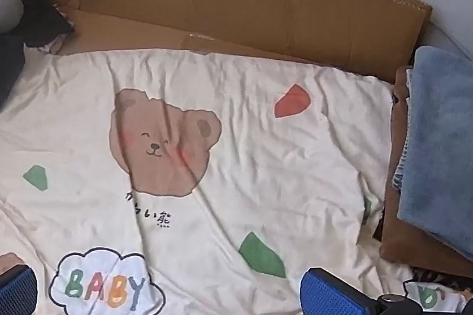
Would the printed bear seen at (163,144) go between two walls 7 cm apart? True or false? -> False.
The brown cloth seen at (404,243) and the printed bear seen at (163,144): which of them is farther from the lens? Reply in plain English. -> Of the pair the brown cloth seen at (404,243) and the printed bear seen at (163,144), the one farther out is the printed bear.
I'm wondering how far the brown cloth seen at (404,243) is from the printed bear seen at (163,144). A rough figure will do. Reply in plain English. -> The segment joining the printed bear seen at (163,144) and the brown cloth seen at (404,243) has a length of 42 cm.
